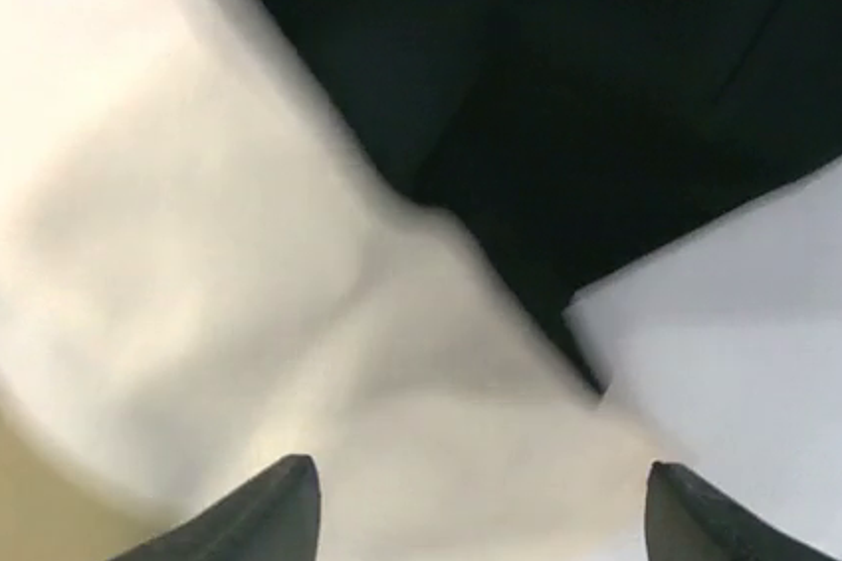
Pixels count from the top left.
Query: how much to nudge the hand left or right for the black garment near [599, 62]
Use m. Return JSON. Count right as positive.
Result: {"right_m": 0.022}
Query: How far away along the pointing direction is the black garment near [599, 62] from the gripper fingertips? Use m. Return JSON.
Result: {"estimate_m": 0.063}
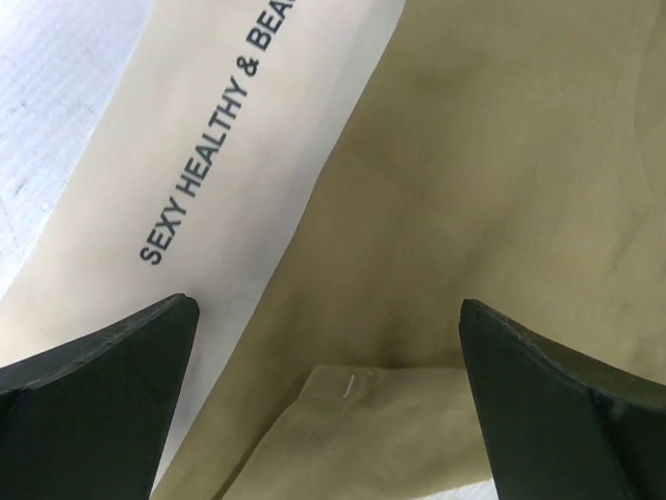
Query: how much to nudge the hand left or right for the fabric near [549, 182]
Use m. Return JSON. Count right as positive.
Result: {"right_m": 0.081}
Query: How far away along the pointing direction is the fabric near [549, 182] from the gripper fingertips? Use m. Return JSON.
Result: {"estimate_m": 0.045}
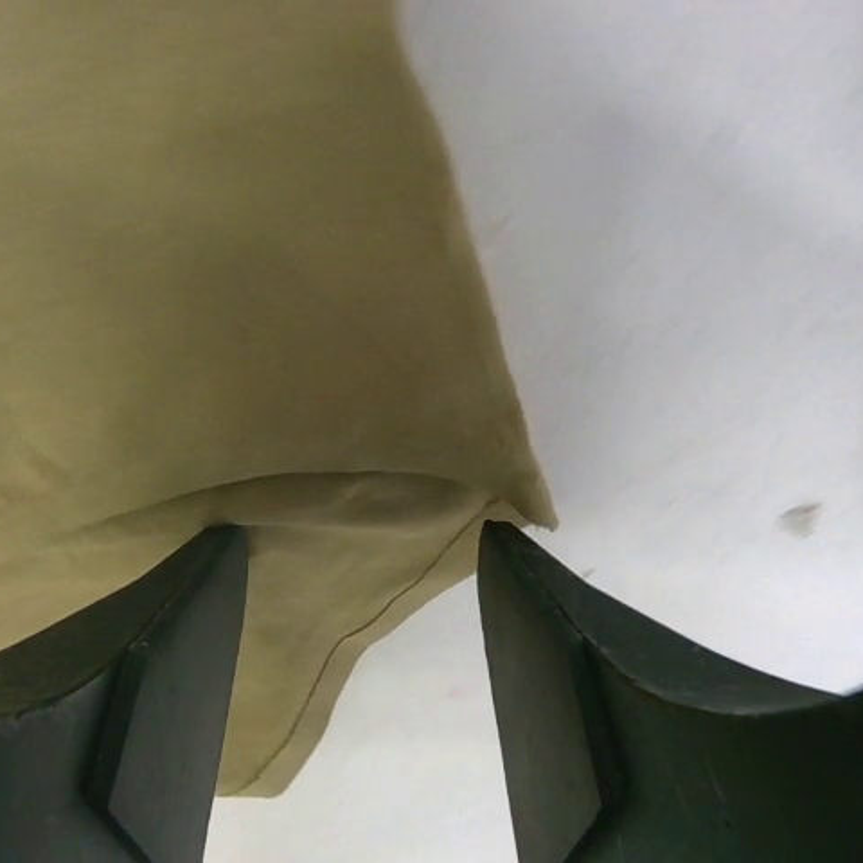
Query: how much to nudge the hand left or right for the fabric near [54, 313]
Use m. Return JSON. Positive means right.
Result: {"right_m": -0.045}
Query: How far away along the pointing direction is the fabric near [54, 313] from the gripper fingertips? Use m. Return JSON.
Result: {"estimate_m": 0.006}
